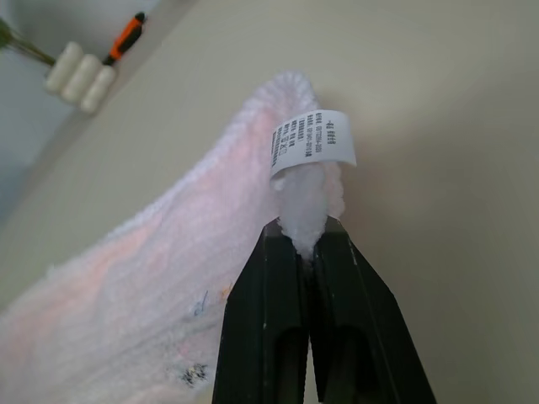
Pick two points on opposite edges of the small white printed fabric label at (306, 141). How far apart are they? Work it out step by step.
Real size ~ 2.4 cm
Opposite edges: (270, 146), (351, 135)
Size in pixels = sqrt((351 - 270)**2 + (146 - 135)**2) = 82 px
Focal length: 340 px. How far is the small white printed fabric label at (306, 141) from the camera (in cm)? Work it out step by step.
Distance = focal length * real size / size in pixels = 340 * 2.4 / 82 = 10.0 cm
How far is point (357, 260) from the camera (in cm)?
6.8
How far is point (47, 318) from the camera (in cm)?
21.8
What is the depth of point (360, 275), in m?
0.07
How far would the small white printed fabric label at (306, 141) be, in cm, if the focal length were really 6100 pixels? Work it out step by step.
Distance = focal length * real size / size in pixels = 6100 * 2.4 / 82 = 178.5 cm
